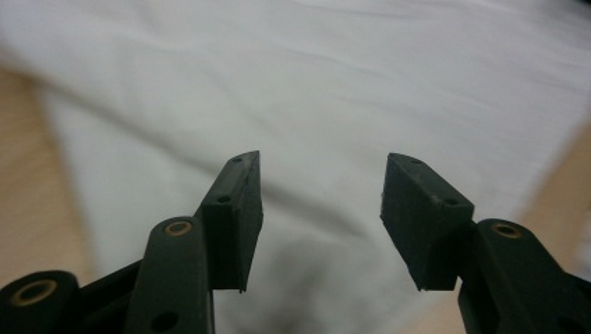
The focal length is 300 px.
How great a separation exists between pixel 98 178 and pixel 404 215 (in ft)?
0.480

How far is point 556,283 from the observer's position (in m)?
0.054

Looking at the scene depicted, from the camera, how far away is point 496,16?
0.323 m

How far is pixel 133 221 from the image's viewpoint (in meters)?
0.145

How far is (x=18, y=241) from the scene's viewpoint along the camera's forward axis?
12.9 cm

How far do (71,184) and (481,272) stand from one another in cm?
17.2

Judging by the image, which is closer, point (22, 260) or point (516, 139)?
point (22, 260)

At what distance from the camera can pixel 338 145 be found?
0.643ft

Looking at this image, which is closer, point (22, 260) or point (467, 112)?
point (22, 260)

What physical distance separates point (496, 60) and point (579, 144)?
100mm

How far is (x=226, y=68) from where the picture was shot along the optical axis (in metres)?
0.211

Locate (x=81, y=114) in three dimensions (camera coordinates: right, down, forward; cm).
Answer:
(-12.2, -3.0, 17.1)

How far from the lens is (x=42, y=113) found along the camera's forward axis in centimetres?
16.7

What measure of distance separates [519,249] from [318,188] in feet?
0.394

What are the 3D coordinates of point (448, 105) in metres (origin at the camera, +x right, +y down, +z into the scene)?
(0.121, -0.049, 0.239)

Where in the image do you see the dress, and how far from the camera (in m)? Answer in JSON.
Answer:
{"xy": [335, 84], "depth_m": 0.223}

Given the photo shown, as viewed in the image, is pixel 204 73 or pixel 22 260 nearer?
pixel 22 260

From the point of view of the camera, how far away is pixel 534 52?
0.303m
